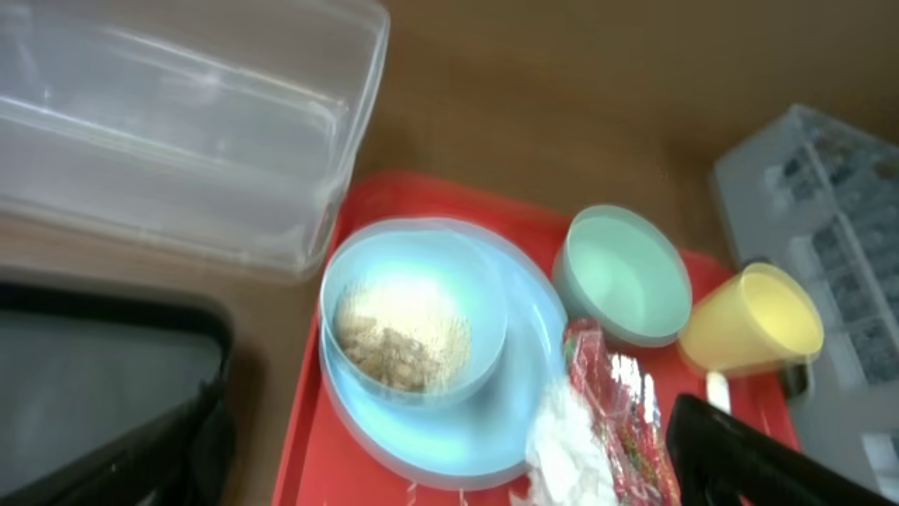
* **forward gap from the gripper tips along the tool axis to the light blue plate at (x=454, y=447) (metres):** 0.14
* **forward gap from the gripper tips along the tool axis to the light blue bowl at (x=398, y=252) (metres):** 0.23
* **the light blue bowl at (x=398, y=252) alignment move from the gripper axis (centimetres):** 4 left, then 7 down
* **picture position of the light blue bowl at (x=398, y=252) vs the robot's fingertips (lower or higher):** higher
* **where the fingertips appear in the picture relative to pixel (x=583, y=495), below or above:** above
